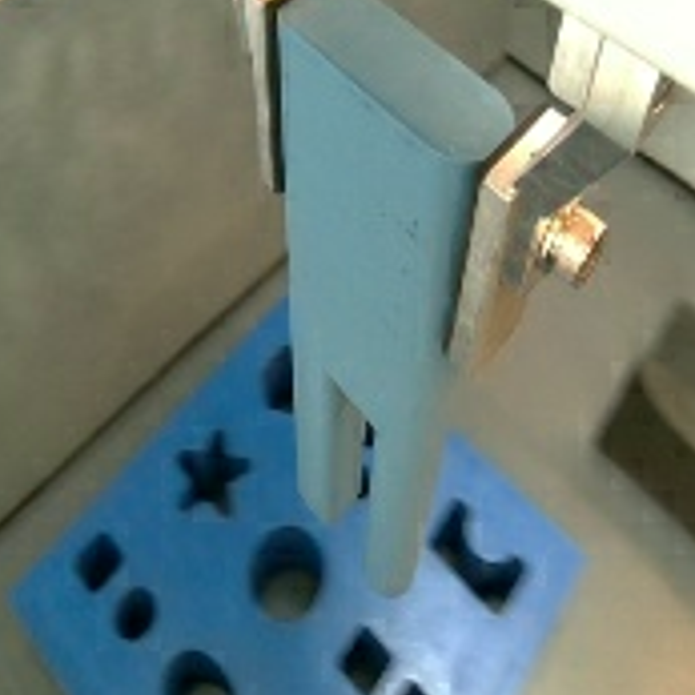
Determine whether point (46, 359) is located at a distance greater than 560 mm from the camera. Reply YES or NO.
NO
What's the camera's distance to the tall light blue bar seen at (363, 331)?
about 164 mm
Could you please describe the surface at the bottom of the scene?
It is a plain, dull grey-beige surface.
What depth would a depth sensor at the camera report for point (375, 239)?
about 143 mm
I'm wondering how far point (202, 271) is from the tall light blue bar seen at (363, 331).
about 333 mm
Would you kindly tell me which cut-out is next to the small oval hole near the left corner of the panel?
A diamond-like, four-sided cut-out is next to the small oval hole.
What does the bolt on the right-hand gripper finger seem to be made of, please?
It seems to be made of shiny metal.
